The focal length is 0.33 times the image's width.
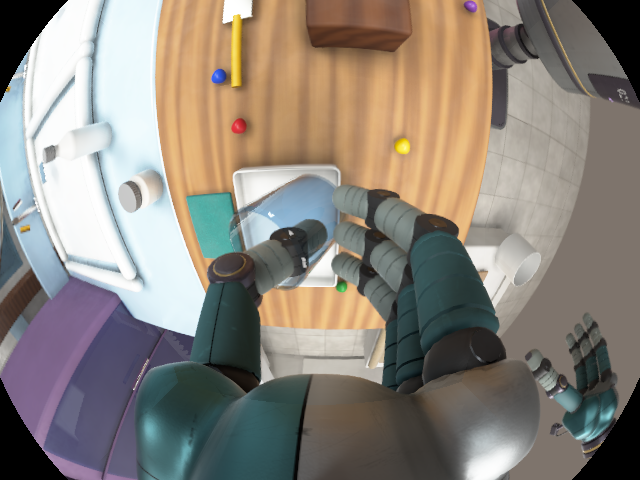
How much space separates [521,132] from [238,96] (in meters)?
1.73

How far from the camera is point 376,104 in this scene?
25.0 centimetres

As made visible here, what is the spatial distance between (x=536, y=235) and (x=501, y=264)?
0.96 meters

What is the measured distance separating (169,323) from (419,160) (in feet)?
2.94

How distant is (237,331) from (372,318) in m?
0.45

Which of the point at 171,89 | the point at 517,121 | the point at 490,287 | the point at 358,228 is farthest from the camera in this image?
the point at 490,287

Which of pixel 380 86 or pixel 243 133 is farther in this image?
pixel 243 133

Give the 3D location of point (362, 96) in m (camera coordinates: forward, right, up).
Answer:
(0.245, 0.060, 0.203)

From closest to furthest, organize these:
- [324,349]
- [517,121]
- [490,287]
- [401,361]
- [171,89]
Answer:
[401,361], [171,89], [517,121], [490,287], [324,349]

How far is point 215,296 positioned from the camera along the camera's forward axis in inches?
4.17

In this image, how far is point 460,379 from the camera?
0.04 m

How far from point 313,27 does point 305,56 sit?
0.08 metres

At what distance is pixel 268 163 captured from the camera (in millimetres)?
303

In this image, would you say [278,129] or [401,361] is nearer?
[401,361]

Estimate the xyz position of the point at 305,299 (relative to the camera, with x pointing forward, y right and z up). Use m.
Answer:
(0.452, -0.032, -0.132)

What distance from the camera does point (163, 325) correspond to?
617 mm

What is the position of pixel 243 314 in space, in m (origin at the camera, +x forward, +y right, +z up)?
(0.102, -0.041, -0.040)

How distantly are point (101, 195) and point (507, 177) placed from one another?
2.04 meters

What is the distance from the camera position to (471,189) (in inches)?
11.87

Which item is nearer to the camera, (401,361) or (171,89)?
(401,361)

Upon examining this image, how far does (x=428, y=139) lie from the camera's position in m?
0.27

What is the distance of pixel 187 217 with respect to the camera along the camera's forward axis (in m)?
0.36

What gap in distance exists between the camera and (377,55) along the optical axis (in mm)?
208
